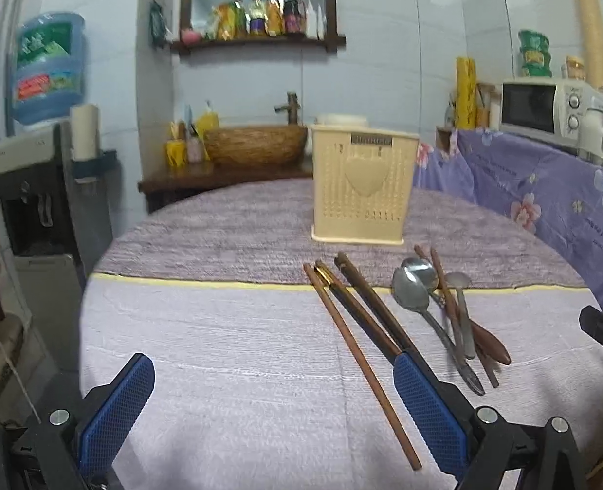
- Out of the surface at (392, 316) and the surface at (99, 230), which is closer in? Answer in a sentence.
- The surface at (392, 316) and the surface at (99, 230) differ in depth, and the closer of them is the surface at (392, 316).
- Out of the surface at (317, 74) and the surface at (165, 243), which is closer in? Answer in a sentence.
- The surface at (317, 74) and the surface at (165, 243) differ in depth, and the closer of them is the surface at (165, 243).
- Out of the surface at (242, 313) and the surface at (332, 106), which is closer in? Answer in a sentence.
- The surface at (242, 313) and the surface at (332, 106) differ in depth, and the closer of them is the surface at (242, 313).
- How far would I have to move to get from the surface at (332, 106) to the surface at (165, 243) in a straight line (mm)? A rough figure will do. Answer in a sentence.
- A straight line from the surface at (332, 106) to the surface at (165, 243) would be 1152mm long.
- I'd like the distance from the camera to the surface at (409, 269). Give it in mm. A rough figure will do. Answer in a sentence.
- Relative to the camera, the surface at (409, 269) sits at a depth of 310mm.
